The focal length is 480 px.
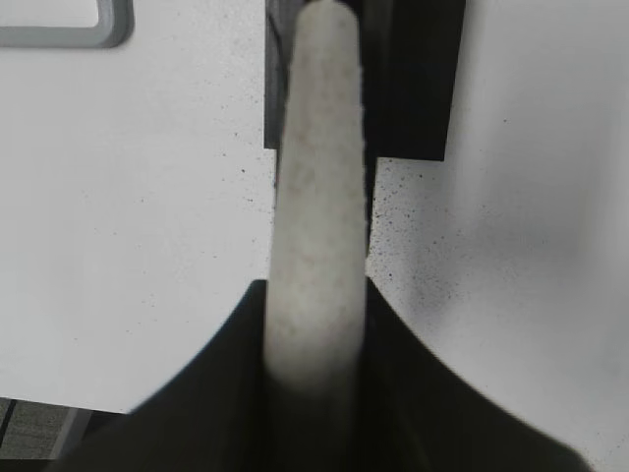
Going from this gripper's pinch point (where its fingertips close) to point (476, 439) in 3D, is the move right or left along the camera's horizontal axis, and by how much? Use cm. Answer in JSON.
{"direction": "right", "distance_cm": 2.1}

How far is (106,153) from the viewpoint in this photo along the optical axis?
0.760ft

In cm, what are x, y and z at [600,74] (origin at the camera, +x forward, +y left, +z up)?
(19.3, -11.3, 5.7)

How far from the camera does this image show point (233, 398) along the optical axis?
0.233ft

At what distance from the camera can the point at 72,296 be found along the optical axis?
0.261 metres

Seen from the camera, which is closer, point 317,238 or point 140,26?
point 317,238

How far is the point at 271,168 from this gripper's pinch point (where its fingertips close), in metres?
0.115

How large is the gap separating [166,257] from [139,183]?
40 millimetres

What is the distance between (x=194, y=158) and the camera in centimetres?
22.7

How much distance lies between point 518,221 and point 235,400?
18.0cm

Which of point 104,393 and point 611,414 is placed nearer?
point 611,414

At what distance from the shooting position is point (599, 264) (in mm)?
218

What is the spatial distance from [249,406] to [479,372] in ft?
0.660

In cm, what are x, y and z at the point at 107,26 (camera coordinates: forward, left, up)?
(20.6, 8.9, 8.1)

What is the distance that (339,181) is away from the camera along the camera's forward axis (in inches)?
3.12

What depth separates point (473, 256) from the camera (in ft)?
0.738

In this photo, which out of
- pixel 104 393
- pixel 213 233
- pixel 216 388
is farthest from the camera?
pixel 104 393

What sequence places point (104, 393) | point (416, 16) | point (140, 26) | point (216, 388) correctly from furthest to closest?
point (104, 393) → point (140, 26) → point (416, 16) → point (216, 388)

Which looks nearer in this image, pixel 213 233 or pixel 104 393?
pixel 213 233

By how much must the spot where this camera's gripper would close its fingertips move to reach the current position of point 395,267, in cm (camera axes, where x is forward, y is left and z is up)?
(11.1, -3.9, 0.1)

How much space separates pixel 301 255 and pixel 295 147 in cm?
1.8

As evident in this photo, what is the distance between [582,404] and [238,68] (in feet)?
0.762

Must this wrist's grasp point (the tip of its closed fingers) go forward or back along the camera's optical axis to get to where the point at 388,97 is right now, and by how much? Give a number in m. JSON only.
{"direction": "forward", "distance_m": 0.079}

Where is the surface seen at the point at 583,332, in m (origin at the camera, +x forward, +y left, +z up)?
(0.230, -0.126, -0.054)

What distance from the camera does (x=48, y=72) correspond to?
0.222 meters

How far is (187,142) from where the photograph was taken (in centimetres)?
22.5

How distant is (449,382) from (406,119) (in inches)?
5.74
